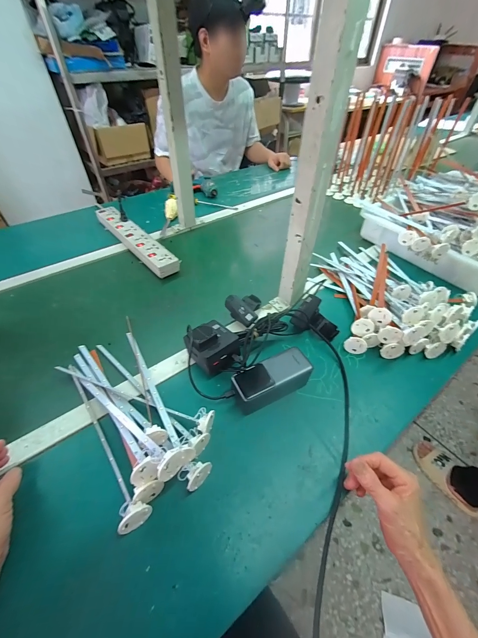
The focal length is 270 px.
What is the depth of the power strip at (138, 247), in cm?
76.3
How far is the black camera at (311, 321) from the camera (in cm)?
53.7
